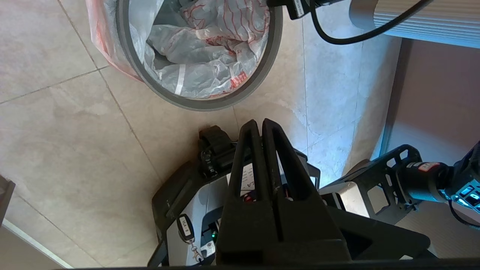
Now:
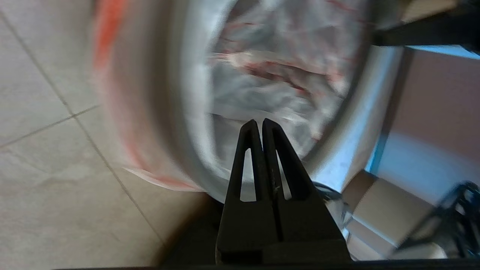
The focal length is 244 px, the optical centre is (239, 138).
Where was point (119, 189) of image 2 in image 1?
[127, 128]
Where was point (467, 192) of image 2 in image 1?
[403, 152]
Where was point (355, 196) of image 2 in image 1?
hidden
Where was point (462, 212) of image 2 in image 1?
[392, 166]
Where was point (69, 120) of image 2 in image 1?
[95, 72]
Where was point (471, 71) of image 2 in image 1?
[463, 58]
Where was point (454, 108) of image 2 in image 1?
[450, 96]
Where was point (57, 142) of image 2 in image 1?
[87, 86]
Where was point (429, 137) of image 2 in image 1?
[430, 127]
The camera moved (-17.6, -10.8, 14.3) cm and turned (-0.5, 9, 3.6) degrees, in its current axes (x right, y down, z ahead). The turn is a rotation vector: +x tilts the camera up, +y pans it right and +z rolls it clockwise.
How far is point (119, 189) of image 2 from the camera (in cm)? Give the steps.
Match in image 1: (127, 128)
Lens distortion: small
Without the rotation = (127, 128) rotated by (0.5, -9, -3.6) degrees = (76, 134)
Parallax in y = 134 - 189 = -55 px
Pixels from centre = 134 - 138 = -4 px
Depth = (focal length * move down - pixels from centre * move ahead) / parallax = (244 * (-10.8) - (-4) * 14.3) / (-55) = (-2635.2 - (-57.2)) / (-55) = -2578 / (-55) = 46.9 cm
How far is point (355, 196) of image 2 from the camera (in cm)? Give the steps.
Match in image 1: hidden, so can't triangulate
Depth by eye: about 130.3 cm
